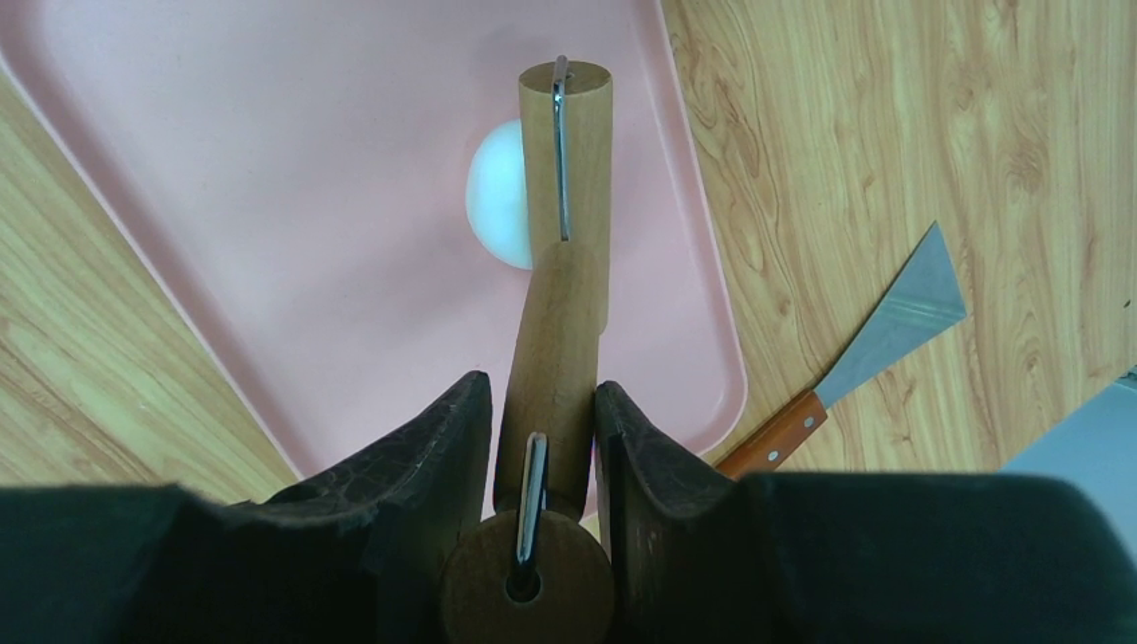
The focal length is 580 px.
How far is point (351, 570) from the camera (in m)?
0.060
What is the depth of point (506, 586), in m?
0.087
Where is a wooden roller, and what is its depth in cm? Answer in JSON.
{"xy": [563, 269], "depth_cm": 16.9}
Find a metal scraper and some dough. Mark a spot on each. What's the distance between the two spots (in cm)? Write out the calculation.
Metal scraper: at (858, 349), depth ≈ 35.6 cm
Dough: at (498, 195), depth ≈ 22.6 cm
Gap in the image plane ≈ 22.0 cm
Depth gap = 35.6 - 22.6 = 13.0 cm
Total distance = sqrt(gap in the image plane^2 + depth gap^2) = sqrt(22.0^2 + 13.0^2) = 25.6 cm
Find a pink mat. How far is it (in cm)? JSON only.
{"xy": [335, 176], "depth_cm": 22.5}
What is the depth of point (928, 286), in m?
0.364
